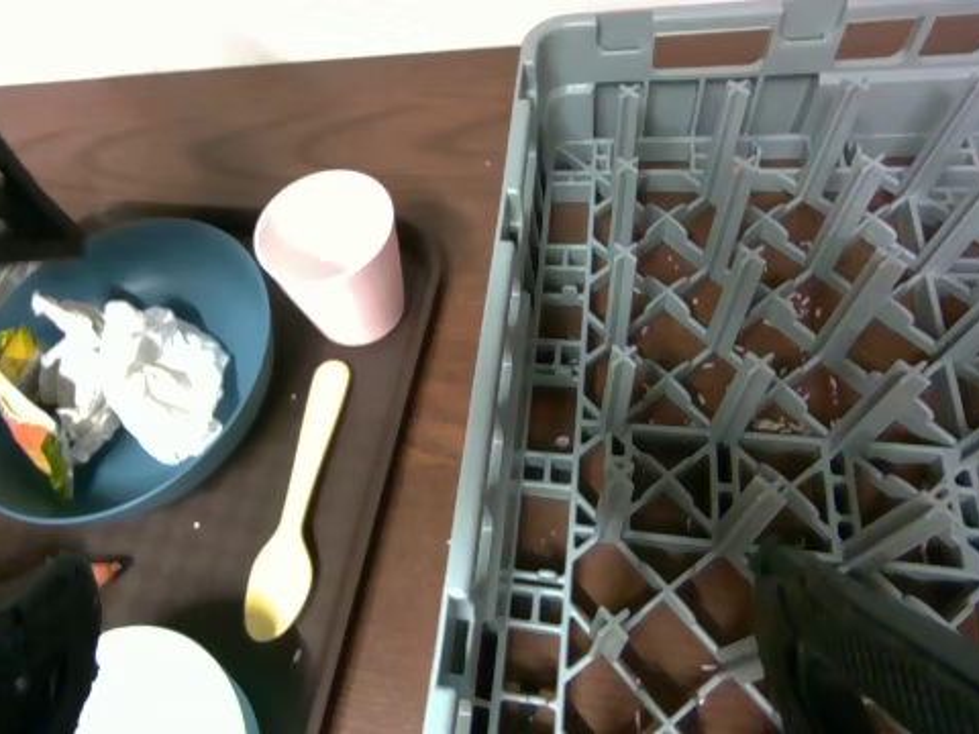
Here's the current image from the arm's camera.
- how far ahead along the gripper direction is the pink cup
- 303 mm
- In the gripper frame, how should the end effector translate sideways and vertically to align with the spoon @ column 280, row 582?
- left: 69 mm / down: 172 mm
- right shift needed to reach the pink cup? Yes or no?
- no
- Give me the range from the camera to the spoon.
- 340 mm
